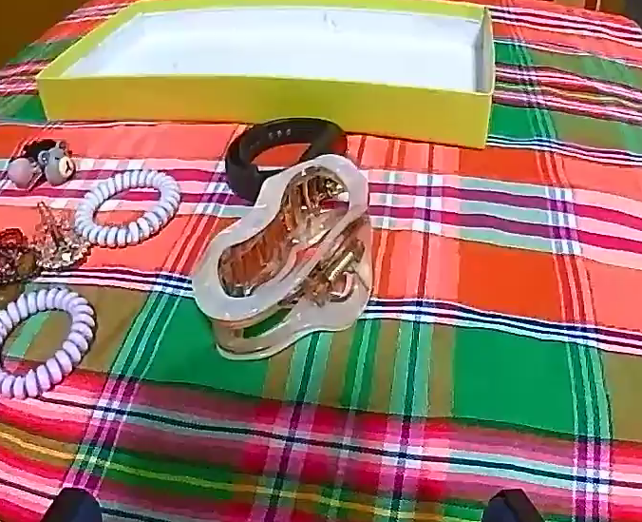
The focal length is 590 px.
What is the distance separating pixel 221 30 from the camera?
44.1 cm

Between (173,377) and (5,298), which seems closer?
(173,377)

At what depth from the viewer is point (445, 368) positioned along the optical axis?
20.2 centimetres

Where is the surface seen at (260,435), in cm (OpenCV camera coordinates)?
(-2.0, 5.6, 18.4)

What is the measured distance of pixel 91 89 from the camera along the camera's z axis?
0.33 m

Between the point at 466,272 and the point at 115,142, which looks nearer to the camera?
the point at 466,272

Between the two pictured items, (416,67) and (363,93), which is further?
(416,67)

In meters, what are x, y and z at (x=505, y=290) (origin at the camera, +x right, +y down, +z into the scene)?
(0.075, 0.010, 0.229)

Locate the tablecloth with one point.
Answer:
[624,299]

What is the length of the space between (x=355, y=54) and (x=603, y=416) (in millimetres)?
299

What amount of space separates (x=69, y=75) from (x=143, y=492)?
307 millimetres

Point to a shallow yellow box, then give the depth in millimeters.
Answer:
[263,99], 319 millimeters

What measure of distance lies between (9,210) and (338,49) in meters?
0.25

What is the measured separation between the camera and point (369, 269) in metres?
0.23

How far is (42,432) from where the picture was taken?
0.19m

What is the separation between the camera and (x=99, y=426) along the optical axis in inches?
7.36

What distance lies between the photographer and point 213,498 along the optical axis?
16.7cm

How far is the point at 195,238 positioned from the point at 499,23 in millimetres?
344

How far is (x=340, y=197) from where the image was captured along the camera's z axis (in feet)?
0.76
